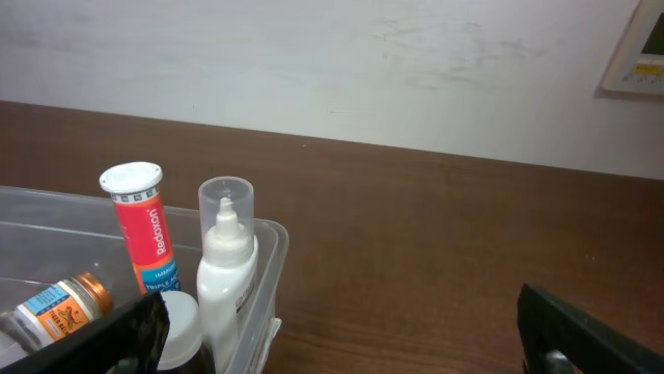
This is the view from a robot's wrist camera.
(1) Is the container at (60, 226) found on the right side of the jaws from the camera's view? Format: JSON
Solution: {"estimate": false}
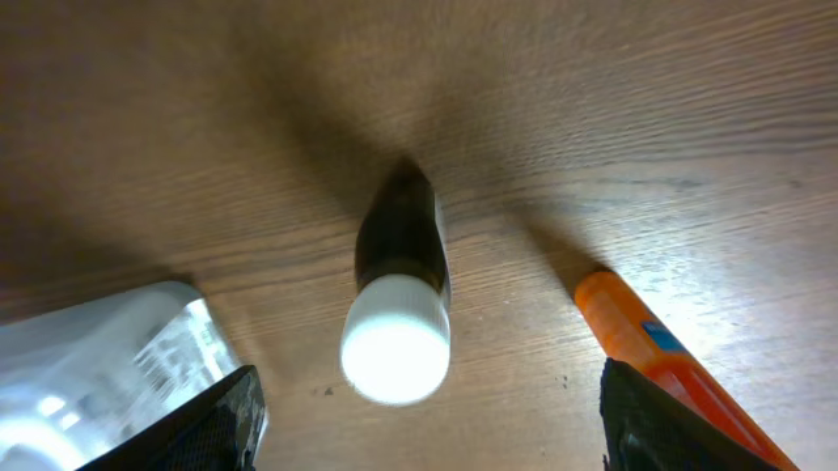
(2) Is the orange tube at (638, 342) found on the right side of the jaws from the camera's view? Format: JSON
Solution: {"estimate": true}
